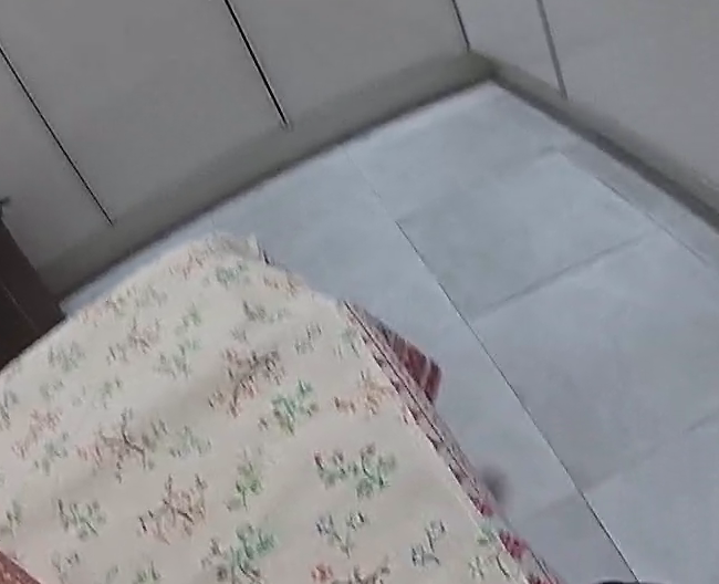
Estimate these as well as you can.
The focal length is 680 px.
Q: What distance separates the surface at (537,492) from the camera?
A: I'd estimate 62.2 cm.
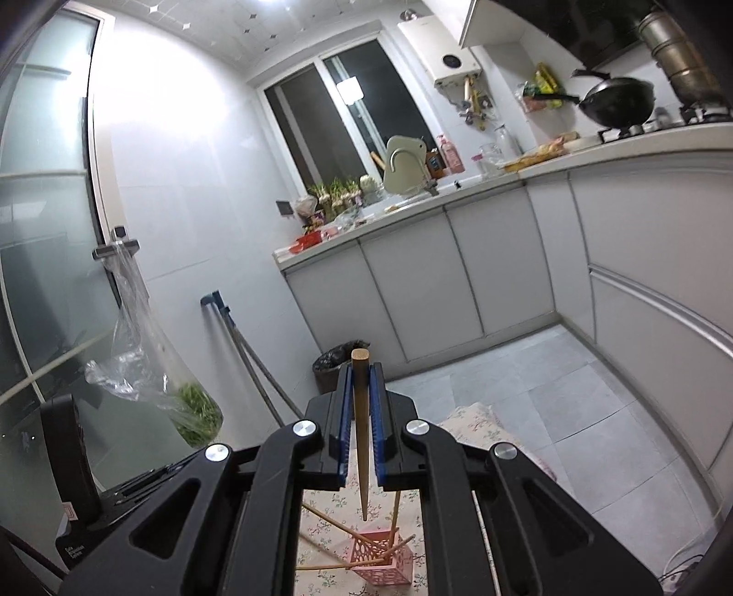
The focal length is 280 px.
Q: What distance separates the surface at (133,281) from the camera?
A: I'd estimate 38.7 cm.
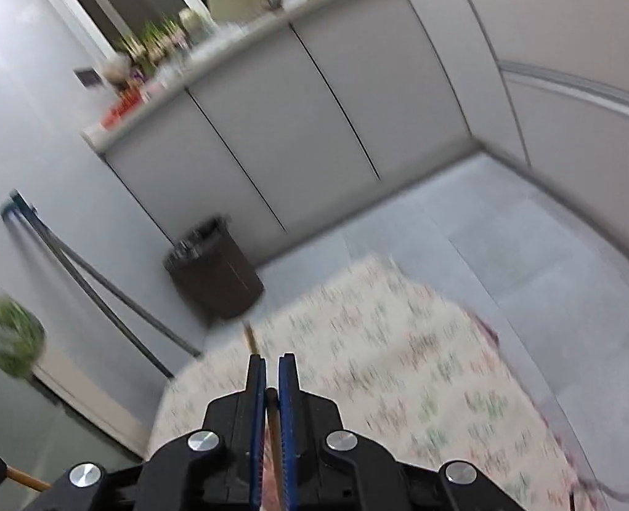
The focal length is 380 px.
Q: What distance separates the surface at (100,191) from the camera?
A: I'd estimate 110.7 cm.
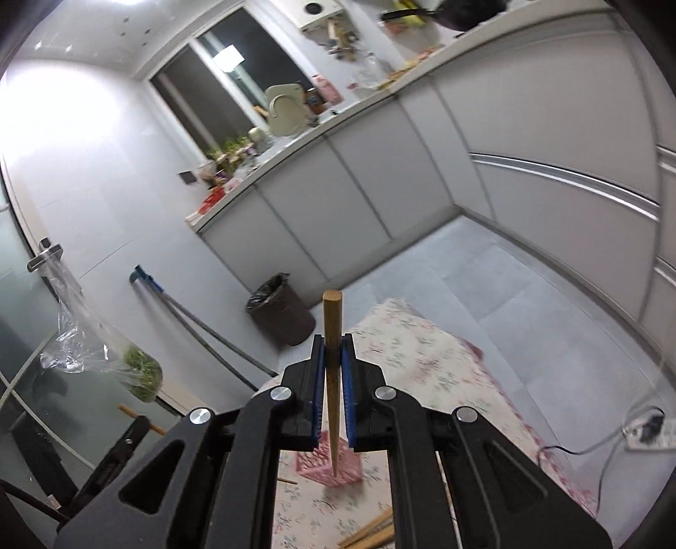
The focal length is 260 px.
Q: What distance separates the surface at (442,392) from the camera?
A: I'd estimate 40.8 cm.
